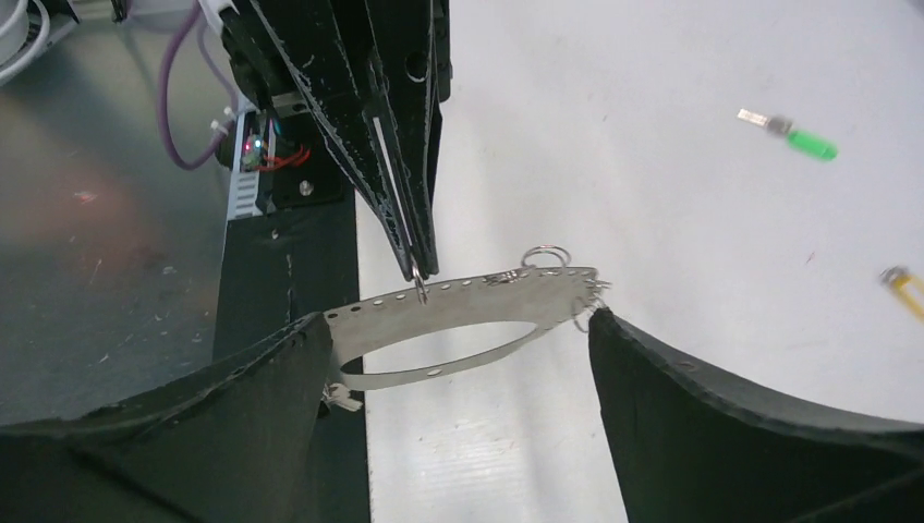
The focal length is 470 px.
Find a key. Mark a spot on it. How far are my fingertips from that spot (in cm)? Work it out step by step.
Where the fingertips would meet: pixel (458, 322), depth ~ 14.9 cm
Key: pixel (810, 144), depth ~ 47.4 cm
Ahead = object depth - fingertip depth = 47.4 - 14.9 = 32.5 cm
Right of the fingertips ~ 35.5 cm
Down from the fingertips ~ -14.1 cm
Straight-line distance = sqrt(ahead**2 + right**2 + down**2) = sqrt(32.5**2 + 35.5**2 + (-14.1)**2) = 50.2 cm
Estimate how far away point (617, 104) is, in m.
0.511
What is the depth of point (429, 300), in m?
0.187
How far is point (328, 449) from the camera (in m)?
0.359
